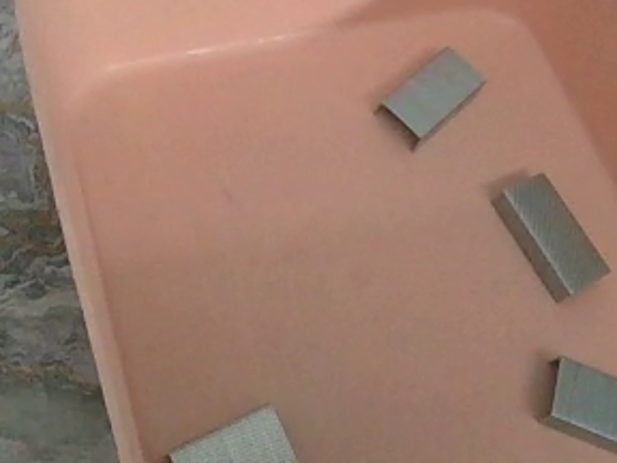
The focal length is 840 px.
[request] Determine whether the point at (148,146) is positioned at a distance of less than 30 centimetres from the camera.
[reply] Yes.
[request] How far is the point at (283,133) away from the point at (148,146) (centimetres)? A rough figure will do.
[reply] 3 centimetres.
[request] Measure the straight-line distance from the point at (26,153) to the point at (241,221). Answer in centimetres. A rough figure will do.
[reply] 4 centimetres.
[request] Estimate, in the real 3D scene, the distance from the point at (93,99) to the point at (532,425). Answer in centimetres. A rough figure will do.
[reply] 11 centimetres.
[request] Tell me if the point at (506,457) is nearer to the camera than 10 centimetres.
[reply] No.
[request] Estimate depth: the point at (532,425). Answer in centimetres. A rough figure will do.
[reply] 17 centimetres.
[request] Along the viewing direction, how far away is the point at (26,153) (centimetres)? A rough figure will do.
[reply] 17 centimetres.
